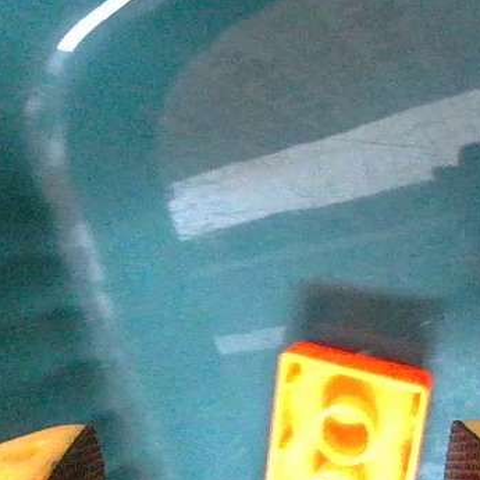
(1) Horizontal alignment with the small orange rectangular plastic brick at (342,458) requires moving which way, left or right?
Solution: Right.
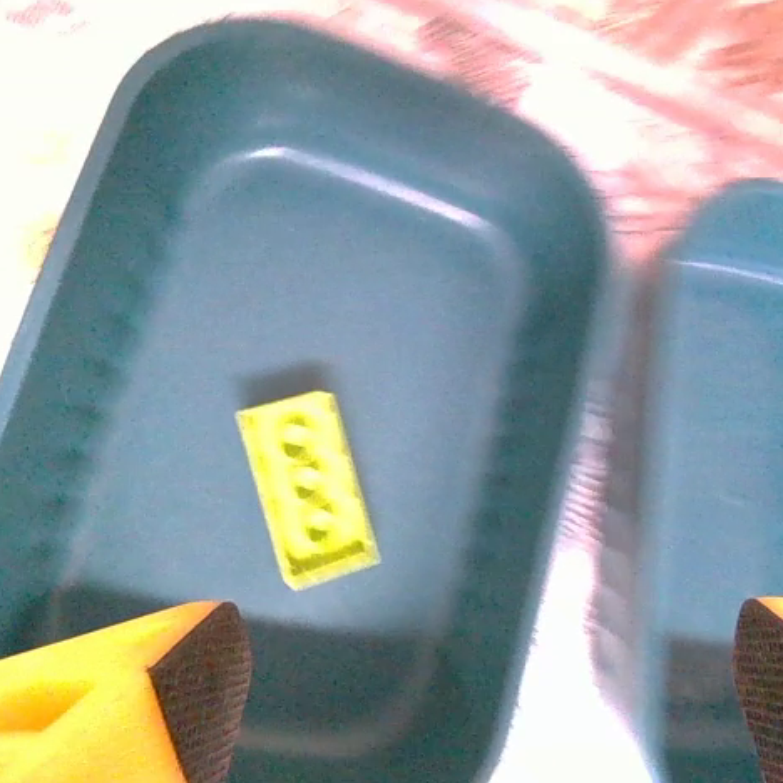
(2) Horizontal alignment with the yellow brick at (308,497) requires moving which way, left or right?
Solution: Left.
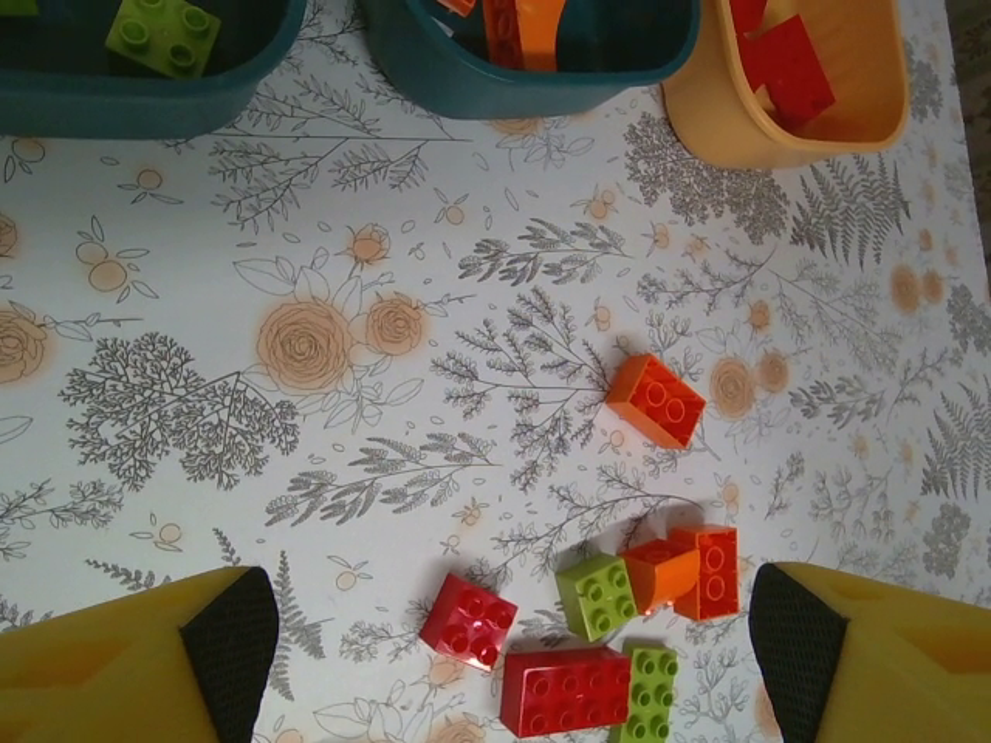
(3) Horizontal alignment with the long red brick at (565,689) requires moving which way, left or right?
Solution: Right.
